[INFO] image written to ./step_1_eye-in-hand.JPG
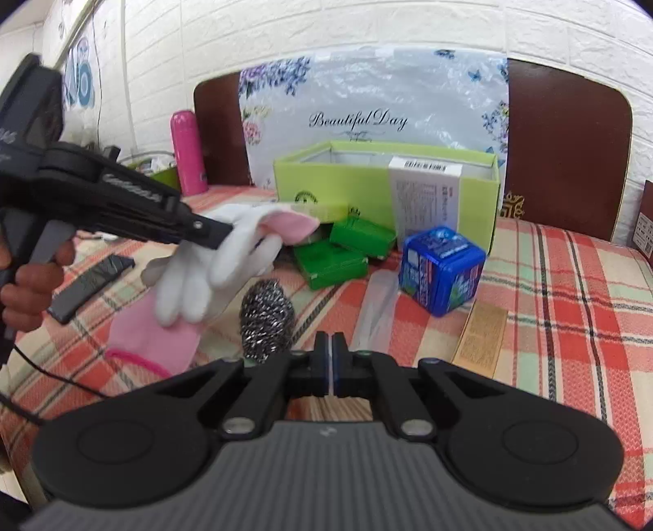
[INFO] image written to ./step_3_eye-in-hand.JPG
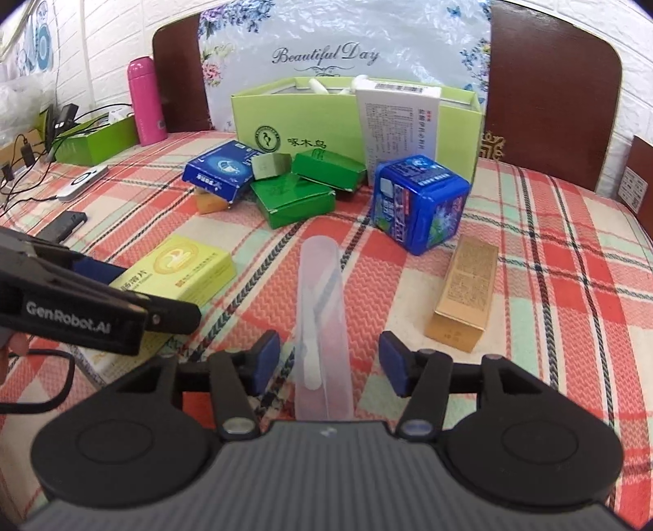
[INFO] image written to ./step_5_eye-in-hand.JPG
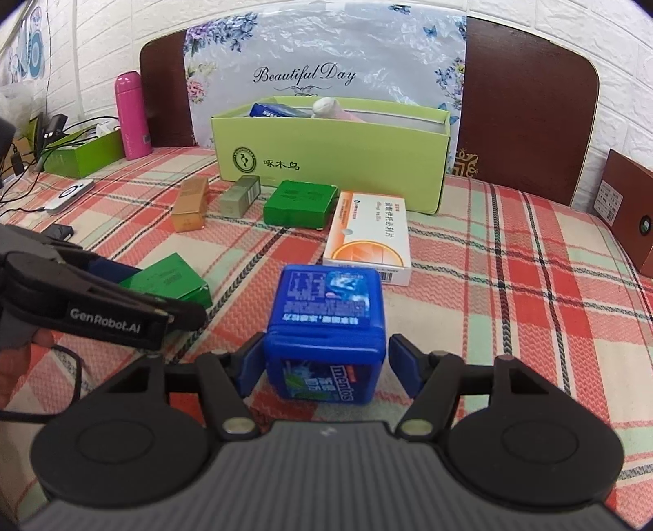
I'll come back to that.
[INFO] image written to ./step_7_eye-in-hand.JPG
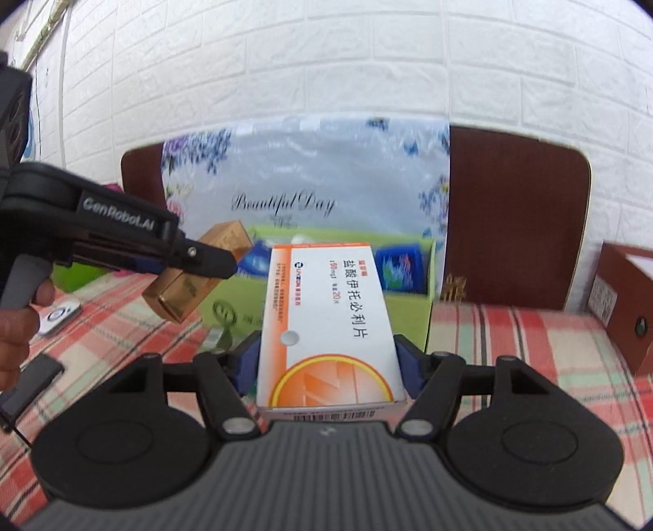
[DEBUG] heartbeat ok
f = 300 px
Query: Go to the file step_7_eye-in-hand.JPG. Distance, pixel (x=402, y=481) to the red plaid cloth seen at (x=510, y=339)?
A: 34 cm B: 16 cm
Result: A
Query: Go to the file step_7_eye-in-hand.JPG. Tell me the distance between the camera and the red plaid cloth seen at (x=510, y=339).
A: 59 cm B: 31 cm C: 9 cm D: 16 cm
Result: B
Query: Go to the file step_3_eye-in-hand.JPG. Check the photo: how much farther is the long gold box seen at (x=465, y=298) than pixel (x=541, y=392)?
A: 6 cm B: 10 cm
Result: B
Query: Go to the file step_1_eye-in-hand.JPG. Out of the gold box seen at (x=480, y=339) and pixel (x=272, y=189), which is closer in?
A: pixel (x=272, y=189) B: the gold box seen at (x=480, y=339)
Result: B
